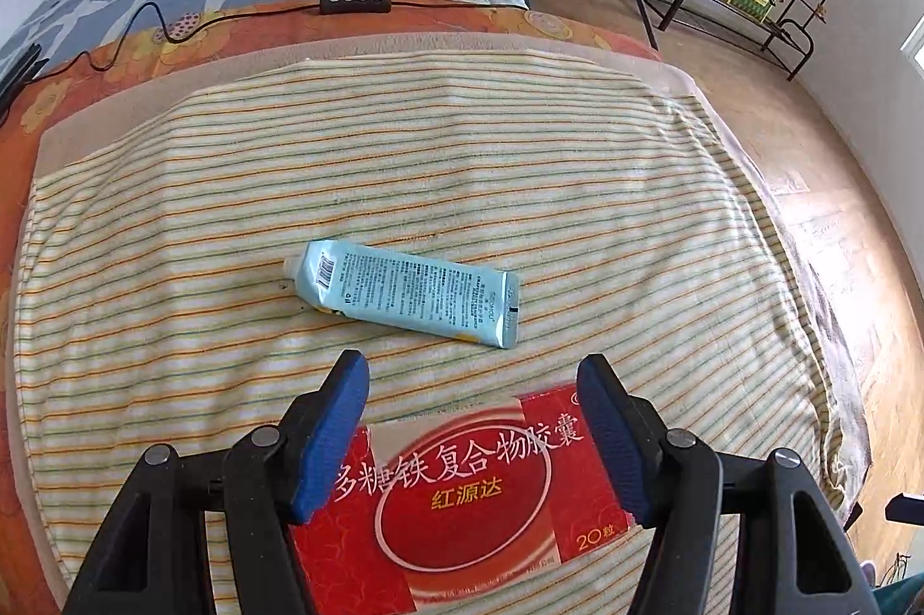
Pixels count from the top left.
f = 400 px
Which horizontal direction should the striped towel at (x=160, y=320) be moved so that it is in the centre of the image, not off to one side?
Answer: Right
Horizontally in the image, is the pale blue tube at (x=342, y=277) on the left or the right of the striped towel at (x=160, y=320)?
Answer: Right
